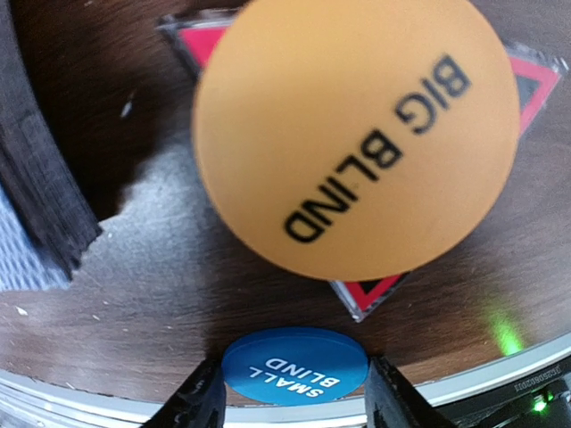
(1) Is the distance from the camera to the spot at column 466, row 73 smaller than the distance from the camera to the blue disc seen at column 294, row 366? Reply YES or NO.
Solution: YES.
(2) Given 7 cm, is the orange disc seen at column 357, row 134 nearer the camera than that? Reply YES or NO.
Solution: YES.
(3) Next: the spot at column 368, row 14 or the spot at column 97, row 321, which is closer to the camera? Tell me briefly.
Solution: the spot at column 368, row 14
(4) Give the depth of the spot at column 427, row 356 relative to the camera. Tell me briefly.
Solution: Around 8.9 cm.
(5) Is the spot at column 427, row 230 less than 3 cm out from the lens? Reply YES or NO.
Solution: NO.
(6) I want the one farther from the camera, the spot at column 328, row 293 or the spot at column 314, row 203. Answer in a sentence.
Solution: The spot at column 328, row 293 sits farther back.
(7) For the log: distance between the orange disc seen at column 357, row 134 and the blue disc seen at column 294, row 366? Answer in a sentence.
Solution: That's roughly 7.3 cm.
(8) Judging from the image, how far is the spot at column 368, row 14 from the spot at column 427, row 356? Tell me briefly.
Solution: About 10.2 cm apart.
